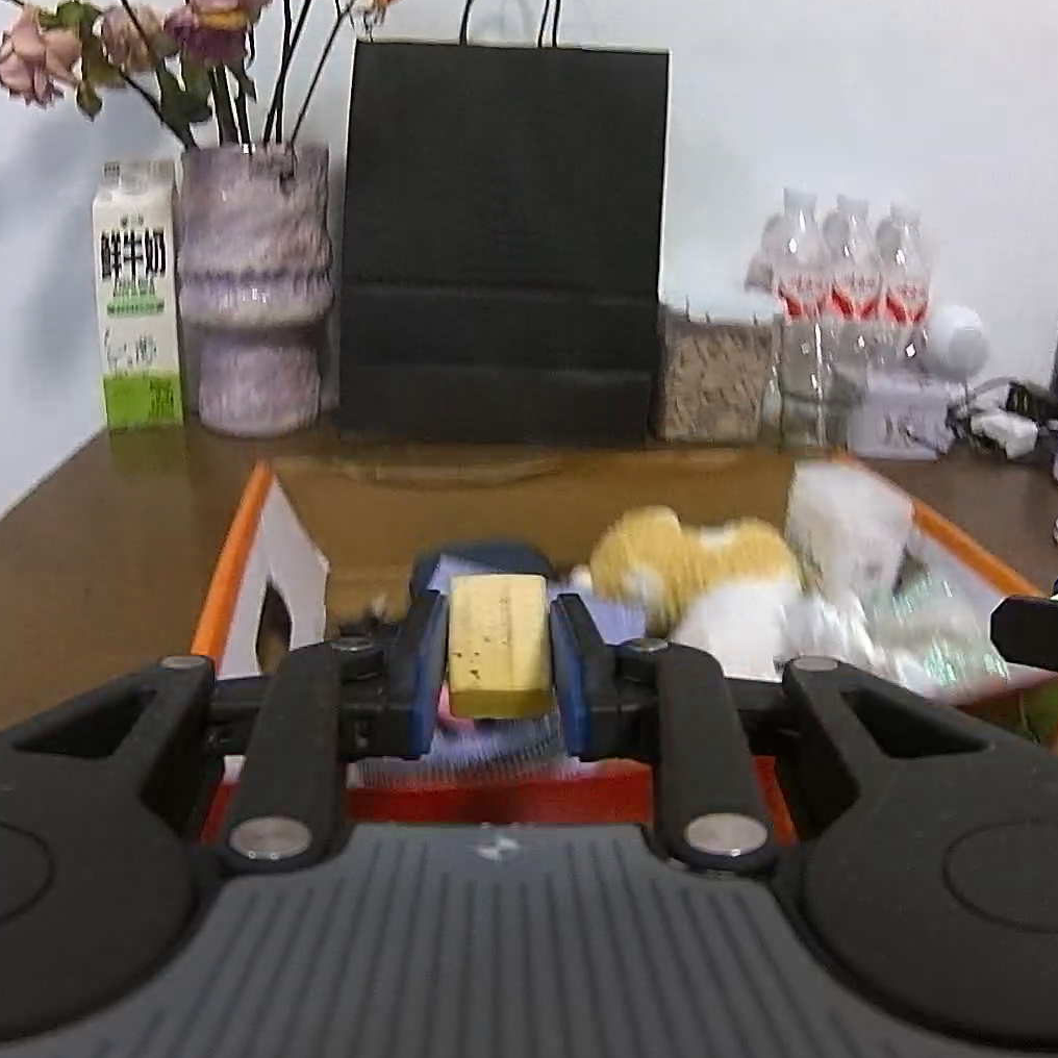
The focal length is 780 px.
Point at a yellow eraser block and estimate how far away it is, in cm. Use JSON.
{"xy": [497, 645], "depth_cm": 13.4}
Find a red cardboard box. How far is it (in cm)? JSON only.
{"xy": [236, 587], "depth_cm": 28.1}
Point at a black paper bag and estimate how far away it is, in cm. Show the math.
Position in the image: (502, 244)
Endpoints: (496, 443), (507, 45)
Apparent size = √((507 - 496)² + (443 - 45)²) = 398 px
Real size ≈ 32.9 cm
Depth = focal length × real size / apparent size = 780 × 32.9 / 398 = 64.5 cm
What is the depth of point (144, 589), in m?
0.40
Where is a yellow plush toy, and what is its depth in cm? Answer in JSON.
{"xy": [689, 556], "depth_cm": 35.9}
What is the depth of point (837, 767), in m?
0.07
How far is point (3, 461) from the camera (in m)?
0.77
